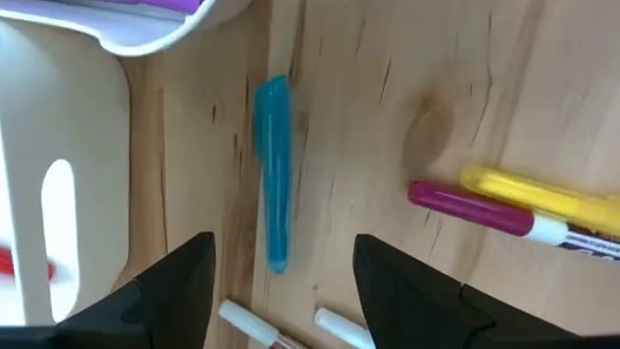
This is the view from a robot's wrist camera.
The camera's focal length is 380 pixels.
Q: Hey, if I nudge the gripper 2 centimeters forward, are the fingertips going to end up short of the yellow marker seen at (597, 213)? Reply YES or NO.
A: YES
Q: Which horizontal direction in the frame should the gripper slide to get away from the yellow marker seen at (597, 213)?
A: Left
